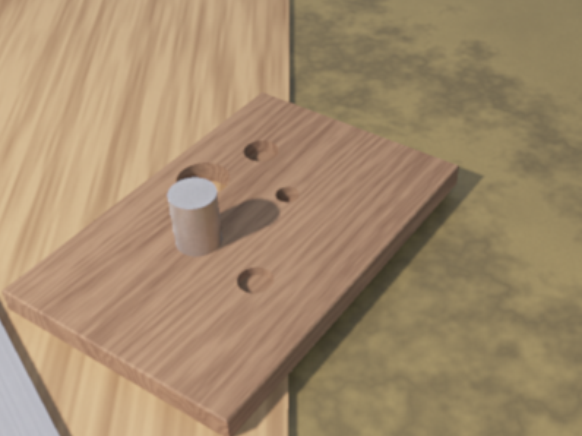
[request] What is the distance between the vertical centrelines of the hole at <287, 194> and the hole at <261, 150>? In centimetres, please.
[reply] 2.7
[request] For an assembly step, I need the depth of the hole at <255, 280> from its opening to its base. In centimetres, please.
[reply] 0.4
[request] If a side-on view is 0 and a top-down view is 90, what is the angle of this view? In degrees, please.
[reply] 41
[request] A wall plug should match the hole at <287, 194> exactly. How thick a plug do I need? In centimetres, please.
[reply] 0.9
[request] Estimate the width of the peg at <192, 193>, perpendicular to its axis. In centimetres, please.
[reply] 1.5
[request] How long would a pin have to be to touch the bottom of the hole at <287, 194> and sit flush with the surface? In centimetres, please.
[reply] 0.5
